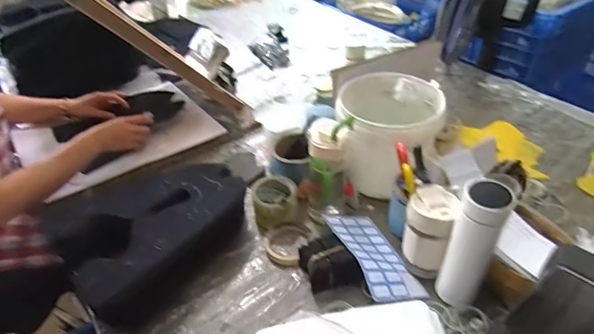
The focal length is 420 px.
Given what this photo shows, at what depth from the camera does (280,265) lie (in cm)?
75.6

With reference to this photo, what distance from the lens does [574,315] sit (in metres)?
0.469

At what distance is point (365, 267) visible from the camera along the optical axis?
0.682 metres

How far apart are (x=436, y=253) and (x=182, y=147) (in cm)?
65.6

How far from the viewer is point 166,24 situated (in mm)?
1640

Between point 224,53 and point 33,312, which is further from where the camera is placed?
point 33,312

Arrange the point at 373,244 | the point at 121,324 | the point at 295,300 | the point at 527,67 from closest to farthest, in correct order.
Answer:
the point at 121,324 < the point at 295,300 < the point at 373,244 < the point at 527,67

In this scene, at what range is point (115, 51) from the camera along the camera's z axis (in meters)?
1.562

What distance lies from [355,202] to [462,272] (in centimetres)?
26.2

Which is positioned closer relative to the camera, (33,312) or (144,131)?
(144,131)

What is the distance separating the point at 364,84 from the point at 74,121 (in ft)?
2.483

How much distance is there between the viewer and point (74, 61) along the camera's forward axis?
53.87 inches

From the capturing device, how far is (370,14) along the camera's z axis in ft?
8.064

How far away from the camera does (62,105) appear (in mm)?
1041

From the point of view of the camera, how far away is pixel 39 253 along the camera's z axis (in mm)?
918

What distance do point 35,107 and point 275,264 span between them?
70.1 cm

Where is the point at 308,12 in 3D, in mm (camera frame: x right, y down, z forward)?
(51, -657, 1770)

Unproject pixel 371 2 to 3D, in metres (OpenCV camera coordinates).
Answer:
(0.457, -1.005, 2.537)

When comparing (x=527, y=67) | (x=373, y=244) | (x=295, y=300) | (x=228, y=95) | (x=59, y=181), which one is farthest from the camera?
(x=527, y=67)

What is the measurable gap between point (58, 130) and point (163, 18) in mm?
765

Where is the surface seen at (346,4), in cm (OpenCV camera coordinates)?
(31.4, -103.2, 265.1)

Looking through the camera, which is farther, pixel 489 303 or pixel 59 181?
pixel 59 181

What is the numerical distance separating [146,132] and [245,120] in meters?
0.251
